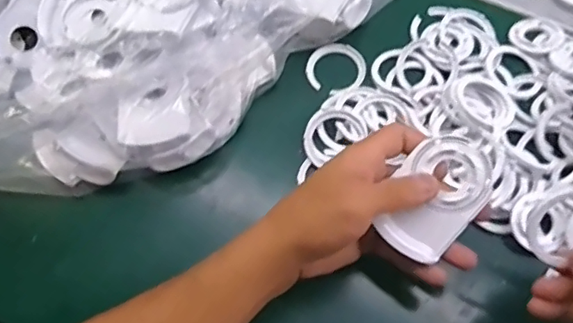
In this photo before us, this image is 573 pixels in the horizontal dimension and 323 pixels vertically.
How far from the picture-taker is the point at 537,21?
488 millimetres

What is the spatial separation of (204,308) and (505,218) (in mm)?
231

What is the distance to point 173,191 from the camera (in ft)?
1.502

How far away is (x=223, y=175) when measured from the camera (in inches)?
18.60

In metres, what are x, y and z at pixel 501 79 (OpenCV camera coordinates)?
(0.180, -0.068, 0.460)

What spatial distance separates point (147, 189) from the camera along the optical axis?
0.454 metres

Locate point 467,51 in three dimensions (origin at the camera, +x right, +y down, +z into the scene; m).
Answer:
(0.156, -0.094, 0.472)

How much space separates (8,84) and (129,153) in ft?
0.462

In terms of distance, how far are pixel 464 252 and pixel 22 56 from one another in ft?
1.317

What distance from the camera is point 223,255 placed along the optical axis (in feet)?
1.189

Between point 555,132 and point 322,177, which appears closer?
point 322,177

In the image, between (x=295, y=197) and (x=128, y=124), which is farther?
(x=128, y=124)

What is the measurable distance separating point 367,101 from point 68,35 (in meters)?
0.261

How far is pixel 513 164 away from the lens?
0.430m

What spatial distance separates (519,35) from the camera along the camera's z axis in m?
0.483

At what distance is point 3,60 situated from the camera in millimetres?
486

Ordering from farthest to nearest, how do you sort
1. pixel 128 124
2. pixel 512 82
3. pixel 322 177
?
pixel 512 82 > pixel 128 124 > pixel 322 177

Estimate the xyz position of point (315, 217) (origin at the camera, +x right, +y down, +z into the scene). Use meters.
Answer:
(0.018, 0.035, 0.344)

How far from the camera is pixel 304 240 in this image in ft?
1.137

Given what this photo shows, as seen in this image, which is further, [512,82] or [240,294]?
[512,82]

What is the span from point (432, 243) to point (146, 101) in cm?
23.3

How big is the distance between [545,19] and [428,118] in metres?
0.151

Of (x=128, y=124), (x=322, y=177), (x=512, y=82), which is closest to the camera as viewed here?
(x=322, y=177)
